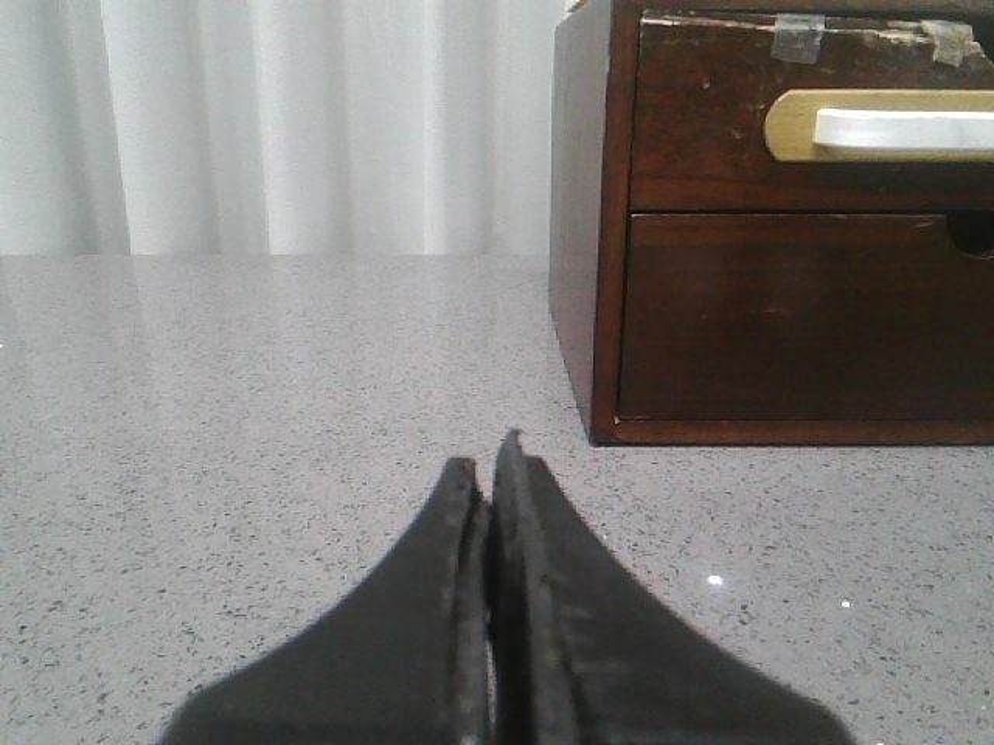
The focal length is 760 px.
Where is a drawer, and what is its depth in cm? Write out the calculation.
Pixel: (764, 317)
Edges: (805, 214), (805, 419)
Span in pixels = 419 - 214 = 205 px
True span ≈ 10.0 cm
Distance from the camera = focal length · true span / span in pixels = 760 · 10.0 / 205 = 37.1 cm
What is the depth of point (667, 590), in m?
0.272
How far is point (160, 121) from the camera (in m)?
0.756
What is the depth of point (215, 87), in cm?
74.4
